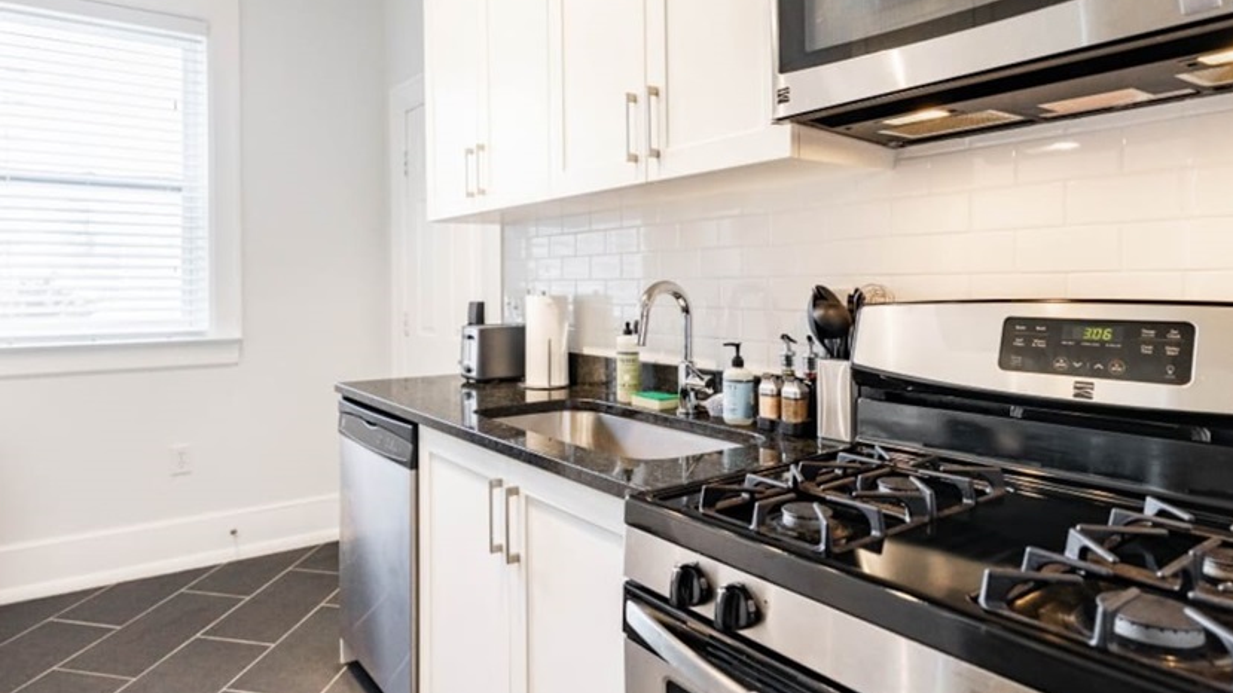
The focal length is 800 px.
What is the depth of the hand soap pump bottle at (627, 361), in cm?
226.8
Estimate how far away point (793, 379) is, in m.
1.701
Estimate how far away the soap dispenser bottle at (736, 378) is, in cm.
186.3
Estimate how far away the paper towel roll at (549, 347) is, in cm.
255.9
